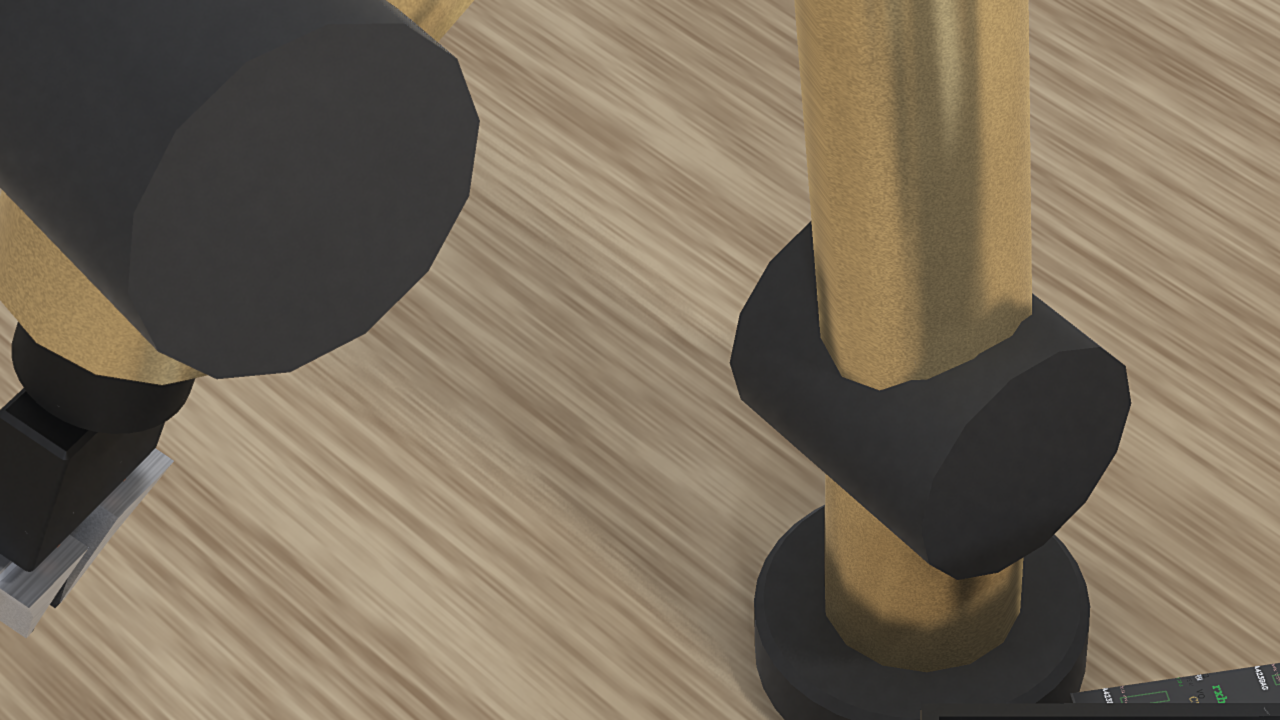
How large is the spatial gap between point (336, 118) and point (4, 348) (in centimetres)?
74.4

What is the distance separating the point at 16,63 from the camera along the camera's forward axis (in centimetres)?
82.5

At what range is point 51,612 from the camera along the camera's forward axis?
1404 mm

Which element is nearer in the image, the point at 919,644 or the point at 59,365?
the point at 59,365

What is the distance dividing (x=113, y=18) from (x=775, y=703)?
1.991 ft

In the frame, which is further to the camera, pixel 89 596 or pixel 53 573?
pixel 89 596

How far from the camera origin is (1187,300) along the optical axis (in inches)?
59.74

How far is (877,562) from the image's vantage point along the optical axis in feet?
4.200

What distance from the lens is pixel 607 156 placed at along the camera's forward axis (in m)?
1.607

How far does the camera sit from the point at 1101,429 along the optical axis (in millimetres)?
1246

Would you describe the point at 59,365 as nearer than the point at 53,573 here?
Yes

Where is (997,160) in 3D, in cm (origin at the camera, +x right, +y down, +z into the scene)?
(12.3, -6.9, 113.6)

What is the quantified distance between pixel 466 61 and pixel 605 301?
0.195 m

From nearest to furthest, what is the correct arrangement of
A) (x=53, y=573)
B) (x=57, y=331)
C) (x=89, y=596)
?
1. (x=57, y=331)
2. (x=53, y=573)
3. (x=89, y=596)

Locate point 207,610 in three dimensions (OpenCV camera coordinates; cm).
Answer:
(-18.4, 10.7, 140.1)

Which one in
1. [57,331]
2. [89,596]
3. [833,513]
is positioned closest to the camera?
[57,331]

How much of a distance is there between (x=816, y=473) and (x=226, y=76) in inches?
27.32

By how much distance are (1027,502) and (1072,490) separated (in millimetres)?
25

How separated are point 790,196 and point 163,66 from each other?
80.7 cm

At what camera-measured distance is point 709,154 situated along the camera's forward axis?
160.5 cm

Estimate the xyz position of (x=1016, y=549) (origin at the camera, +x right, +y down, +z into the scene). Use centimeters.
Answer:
(14.4, 7.2, 125.6)

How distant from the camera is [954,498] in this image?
120.8 centimetres

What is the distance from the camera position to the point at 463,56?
166.7cm
